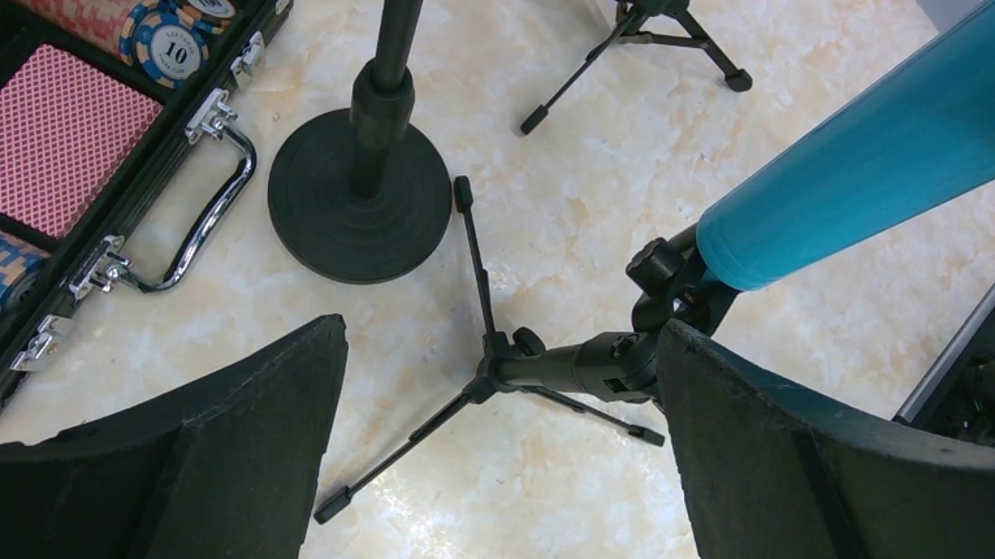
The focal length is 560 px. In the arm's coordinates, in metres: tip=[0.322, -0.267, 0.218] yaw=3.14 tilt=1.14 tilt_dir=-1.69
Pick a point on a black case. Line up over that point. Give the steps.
Black case: at (86, 267)
Where the gripper would land: (411, 374)
Gap right in the image ≈ -0.163 m
Gap up in the image ≈ 0.045 m
Image right, in the arm's axes = (cos(yaw), sin(yaw)) = (cos(3.14), sin(3.14)) = (-1.000, 0.002)
Image up, in the arm's axes = (-sin(yaw), cos(yaw)) = (-0.002, -1.000)
Move = gap right · image right + gap up · image up = -0.163 · (-1.000, 0.002) + 0.045 · (-0.002, -1.000) = (0.163, -0.045) m
New position = tip + move = (0.322, -0.267) + (0.163, -0.045) = (0.485, -0.312) m
Distance to move = √(0.163² + (-0.045)²) = 0.169 m
Lined up to begin with (within 0.02 m)? 0.169 ≥ 0.02, so no
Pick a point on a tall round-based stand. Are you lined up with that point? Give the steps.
Tall round-based stand: at (358, 177)
Where the gripper would land: (411, 374)
Gap right in the image ≈ -0.038 m
Gap up in the image ≈ 0.100 m
Image right, in the arm's axes = (cos(yaw), sin(yaw)) = (cos(3.14), sin(3.14)) = (-1.000, 0.002)
Image up, in the arm's axes = (-sin(yaw), cos(yaw)) = (-0.002, -1.000)
Move = gap right · image right + gap up · image up = -0.038 · (-1.000, 0.002) + 0.100 · (-0.002, -1.000) = (0.038, -0.100) m
New position = tip + move = (0.322, -0.267) + (0.038, -0.100) = (0.360, -0.367) m
Distance to move = √(0.038² + (-0.100)²) = 0.107 m
Lined up (within 0.02 m)? 0.107 ≥ 0.02, so no
